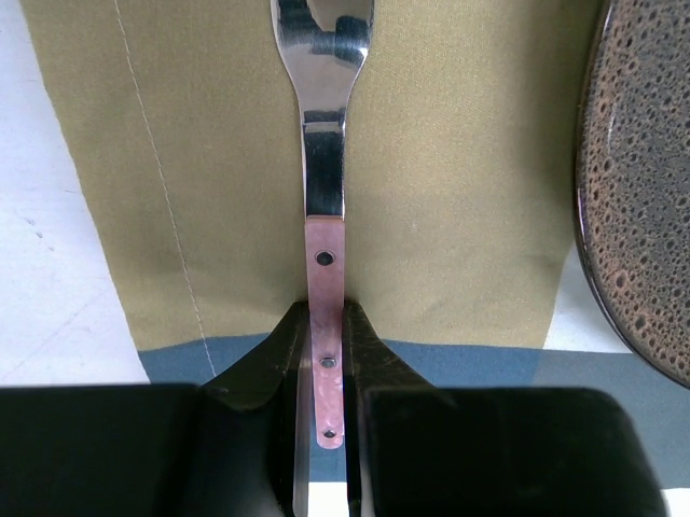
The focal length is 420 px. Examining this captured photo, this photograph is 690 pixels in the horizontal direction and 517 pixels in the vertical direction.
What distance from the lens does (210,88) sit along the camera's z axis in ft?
0.34

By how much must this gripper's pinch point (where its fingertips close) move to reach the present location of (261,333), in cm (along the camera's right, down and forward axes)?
(-2.5, 0.8, 0.0)

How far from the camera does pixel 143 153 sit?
0.11m

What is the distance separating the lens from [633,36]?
81mm

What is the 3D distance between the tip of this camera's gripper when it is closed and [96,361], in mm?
96

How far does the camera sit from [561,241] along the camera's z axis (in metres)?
0.13

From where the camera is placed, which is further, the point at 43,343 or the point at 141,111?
the point at 43,343

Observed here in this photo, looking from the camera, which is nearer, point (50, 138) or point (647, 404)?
point (50, 138)

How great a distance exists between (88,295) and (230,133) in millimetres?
81

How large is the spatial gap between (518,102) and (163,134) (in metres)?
0.09

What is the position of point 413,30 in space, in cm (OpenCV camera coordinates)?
(1.5, -5.4, 9.6)

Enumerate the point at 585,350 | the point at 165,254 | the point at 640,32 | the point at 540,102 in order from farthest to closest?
1. the point at 585,350
2. the point at 165,254
3. the point at 540,102
4. the point at 640,32

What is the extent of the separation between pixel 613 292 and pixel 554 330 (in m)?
0.04

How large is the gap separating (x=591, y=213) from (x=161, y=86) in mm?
109

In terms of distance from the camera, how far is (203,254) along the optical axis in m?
0.13

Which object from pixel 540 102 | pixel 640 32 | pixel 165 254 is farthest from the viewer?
pixel 165 254

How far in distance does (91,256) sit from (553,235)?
144mm

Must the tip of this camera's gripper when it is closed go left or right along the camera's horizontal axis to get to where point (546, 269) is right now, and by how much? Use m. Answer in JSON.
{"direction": "right", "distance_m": 0.069}

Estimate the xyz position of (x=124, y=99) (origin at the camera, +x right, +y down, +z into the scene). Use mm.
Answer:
(-56, -41, 105)

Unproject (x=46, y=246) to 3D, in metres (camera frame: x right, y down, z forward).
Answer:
(-0.096, -0.006, 0.133)

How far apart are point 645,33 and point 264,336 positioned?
5.22 inches

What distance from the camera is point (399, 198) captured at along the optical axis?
12.0 cm

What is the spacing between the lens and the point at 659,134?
3.82 inches

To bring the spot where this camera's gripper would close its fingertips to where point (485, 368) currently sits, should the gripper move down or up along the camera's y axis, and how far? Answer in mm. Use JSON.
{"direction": "down", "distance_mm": 23}

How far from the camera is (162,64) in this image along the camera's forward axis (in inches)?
3.94

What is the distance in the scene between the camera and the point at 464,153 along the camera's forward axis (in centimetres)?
11.2

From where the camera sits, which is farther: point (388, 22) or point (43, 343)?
point (43, 343)
